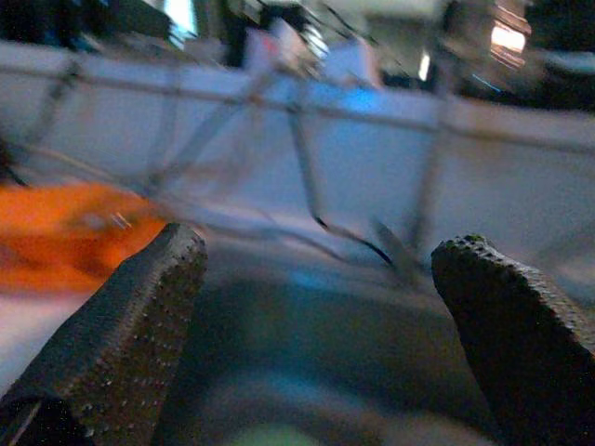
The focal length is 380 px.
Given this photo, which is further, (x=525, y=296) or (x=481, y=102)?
(x=481, y=102)

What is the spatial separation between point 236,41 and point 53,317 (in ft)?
1.452

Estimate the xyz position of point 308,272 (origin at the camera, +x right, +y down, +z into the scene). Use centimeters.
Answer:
(1.3, 7.1, 48.5)

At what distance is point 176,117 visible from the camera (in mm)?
540

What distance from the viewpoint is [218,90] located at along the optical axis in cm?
50.7

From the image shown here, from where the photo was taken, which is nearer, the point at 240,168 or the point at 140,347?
the point at 140,347

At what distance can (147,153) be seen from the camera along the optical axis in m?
0.569

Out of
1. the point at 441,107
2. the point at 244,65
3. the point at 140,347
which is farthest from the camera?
the point at 244,65

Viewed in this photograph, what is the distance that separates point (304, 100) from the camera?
18.88 inches

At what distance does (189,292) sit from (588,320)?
0.077 metres

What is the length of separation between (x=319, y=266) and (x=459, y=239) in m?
0.415

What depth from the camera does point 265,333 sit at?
0.472 metres

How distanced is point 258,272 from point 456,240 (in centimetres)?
38.9

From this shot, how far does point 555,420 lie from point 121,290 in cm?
7.7

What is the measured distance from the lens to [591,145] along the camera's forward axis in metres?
0.421

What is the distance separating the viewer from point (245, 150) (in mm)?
526

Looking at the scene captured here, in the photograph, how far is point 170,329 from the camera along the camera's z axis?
74 mm

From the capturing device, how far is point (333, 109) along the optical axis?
18.66 inches

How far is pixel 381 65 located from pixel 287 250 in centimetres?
27.3

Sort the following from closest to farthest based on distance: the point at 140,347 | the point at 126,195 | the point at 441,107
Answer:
the point at 140,347
the point at 441,107
the point at 126,195

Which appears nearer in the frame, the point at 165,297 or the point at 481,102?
the point at 165,297

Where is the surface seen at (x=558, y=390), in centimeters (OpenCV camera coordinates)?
(4.3, 2.8, 6.1)

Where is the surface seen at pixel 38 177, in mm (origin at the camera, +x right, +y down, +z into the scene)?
(-435, -67, 625)
